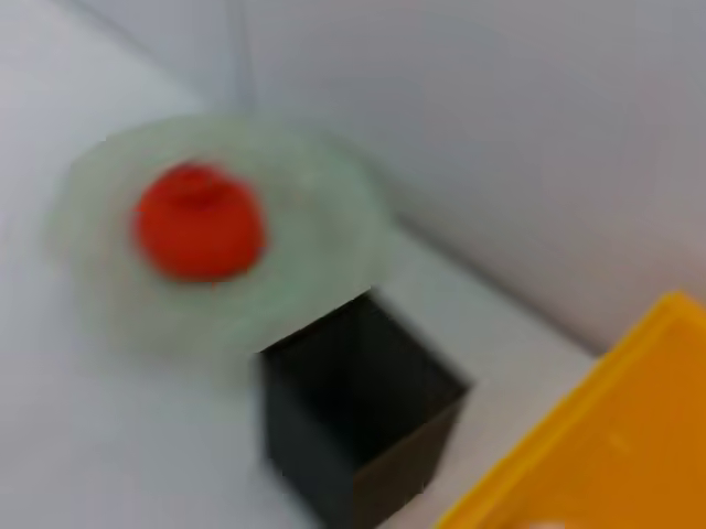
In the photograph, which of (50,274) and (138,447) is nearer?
(138,447)

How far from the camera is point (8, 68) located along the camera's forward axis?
61.0 cm

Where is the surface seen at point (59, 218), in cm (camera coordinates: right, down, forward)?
(-19.7, -3.1, 44.0)

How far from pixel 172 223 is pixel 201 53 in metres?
0.226

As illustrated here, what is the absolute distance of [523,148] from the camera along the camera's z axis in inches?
16.35

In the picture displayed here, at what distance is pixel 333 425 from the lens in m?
0.396

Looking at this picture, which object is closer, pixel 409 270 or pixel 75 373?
pixel 75 373

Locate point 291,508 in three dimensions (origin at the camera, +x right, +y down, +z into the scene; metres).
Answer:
(-0.038, 0.133, 0.369)

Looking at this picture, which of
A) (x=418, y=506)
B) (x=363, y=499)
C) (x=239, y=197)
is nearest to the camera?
(x=363, y=499)

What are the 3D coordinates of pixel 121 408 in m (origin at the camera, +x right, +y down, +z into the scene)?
(-0.141, 0.084, 0.399)

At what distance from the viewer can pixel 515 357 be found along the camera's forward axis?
452 millimetres

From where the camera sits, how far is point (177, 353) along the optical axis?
0.428 meters

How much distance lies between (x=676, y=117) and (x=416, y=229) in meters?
0.220

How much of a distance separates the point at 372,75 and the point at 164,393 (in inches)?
9.97

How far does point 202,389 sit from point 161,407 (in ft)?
0.084

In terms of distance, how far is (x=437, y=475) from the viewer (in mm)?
391

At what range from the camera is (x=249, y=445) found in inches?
15.40

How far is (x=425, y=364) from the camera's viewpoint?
327 millimetres

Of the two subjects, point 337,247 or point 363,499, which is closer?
point 363,499

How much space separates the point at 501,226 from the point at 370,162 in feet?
0.382

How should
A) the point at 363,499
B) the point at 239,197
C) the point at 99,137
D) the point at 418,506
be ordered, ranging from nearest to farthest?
the point at 363,499 < the point at 418,506 < the point at 239,197 < the point at 99,137

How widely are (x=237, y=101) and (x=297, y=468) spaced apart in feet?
1.204

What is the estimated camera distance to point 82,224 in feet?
1.438
